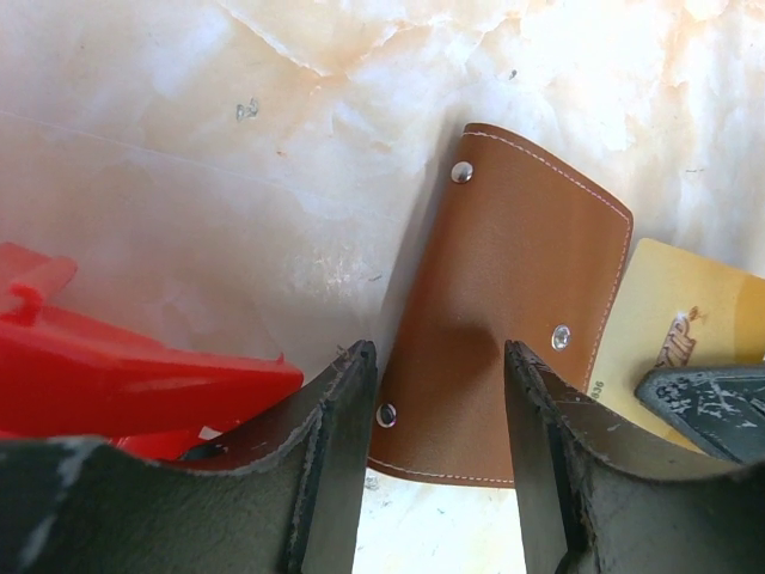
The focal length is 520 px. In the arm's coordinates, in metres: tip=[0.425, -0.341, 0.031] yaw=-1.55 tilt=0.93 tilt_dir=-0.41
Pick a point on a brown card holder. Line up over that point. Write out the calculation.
Brown card holder: pixel (522, 263)
Spot straight below the gripper: (436, 353)
Error right in the picture ≈ 0.028 m
Error up in the picture ≈ 0.025 m
Picture right, in the arm's axes = (cos(yaw), sin(yaw)) = (cos(-1.55), sin(-1.55)) = (0.021, -1.000)
Picture up, in the arm's axes = (-sin(yaw), cos(yaw)) = (1.000, 0.021)
Move = error right × picture right + error up × picture up = 0.028 × (0.021, -1.000) + 0.025 × (1.000, 0.021) = (0.026, -0.027) m
New position = tip + move = (0.425, -0.341) + (0.026, -0.027) = (0.451, -0.368) m
Distance to move = √(0.026² + (-0.027)²) = 0.037 m
Lined up to begin with (within 0.02 m)? 0.037 ≥ 0.02, so no
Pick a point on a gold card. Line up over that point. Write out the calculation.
Gold card: pixel (695, 316)
Spot straight below the gripper: (436, 353)
Error right in the picture ≈ 0.095 m
Error up in the picture ≈ 0.007 m
Picture right, in the arm's axes = (cos(yaw), sin(yaw)) = (cos(-1.55), sin(-1.55)) = (0.021, -1.000)
Picture up, in the arm's axes = (-sin(yaw), cos(yaw)) = (1.000, 0.021)
Move = error right × picture right + error up × picture up = 0.095 × (0.021, -1.000) + 0.007 × (1.000, 0.021) = (0.009, -0.095) m
New position = tip + move = (0.425, -0.341) + (0.009, -0.095) = (0.434, -0.436) m
Distance to move = √(0.009² + (-0.095)²) = 0.095 m
Lined up to begin with (within 0.02 m)? 0.095 ≥ 0.02, so no
